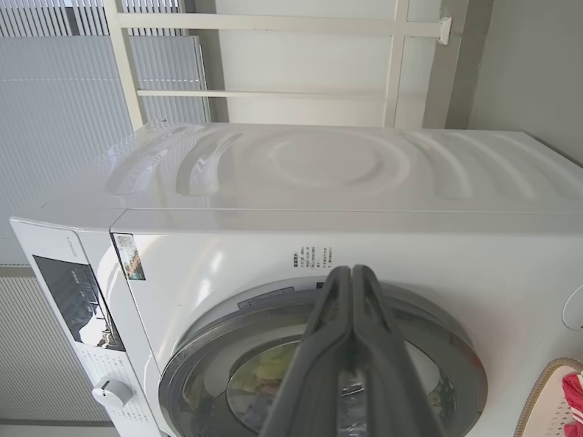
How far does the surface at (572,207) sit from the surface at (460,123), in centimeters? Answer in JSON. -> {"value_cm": 58.3}
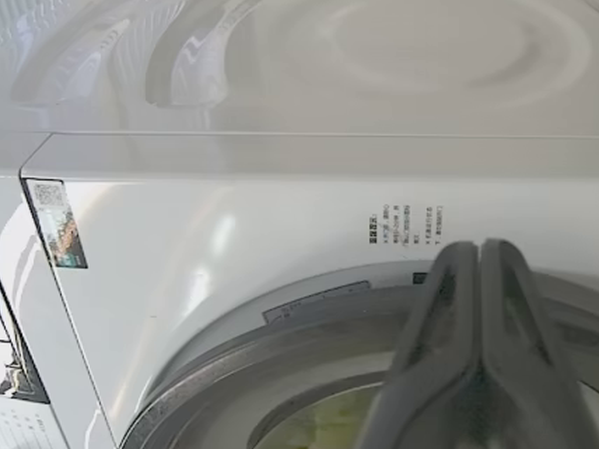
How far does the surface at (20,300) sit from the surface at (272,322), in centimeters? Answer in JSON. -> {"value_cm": 17.1}
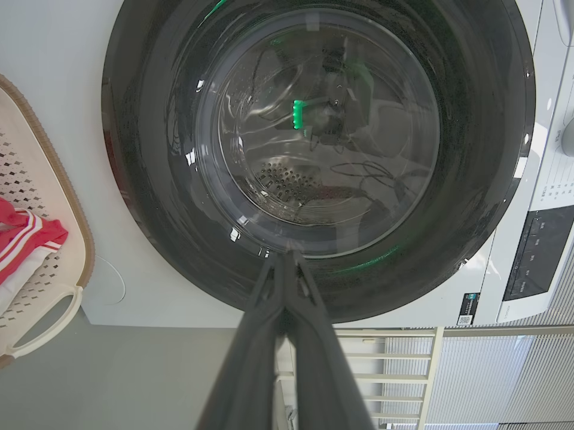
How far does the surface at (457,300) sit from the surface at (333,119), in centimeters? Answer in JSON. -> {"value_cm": 30.1}
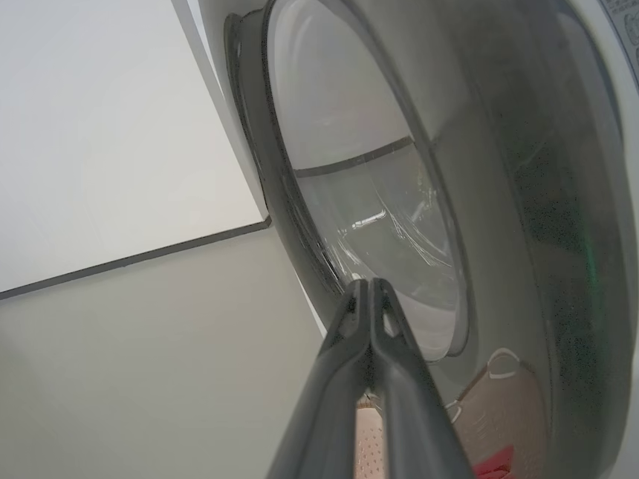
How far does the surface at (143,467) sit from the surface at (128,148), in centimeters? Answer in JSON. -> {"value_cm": 117.7}
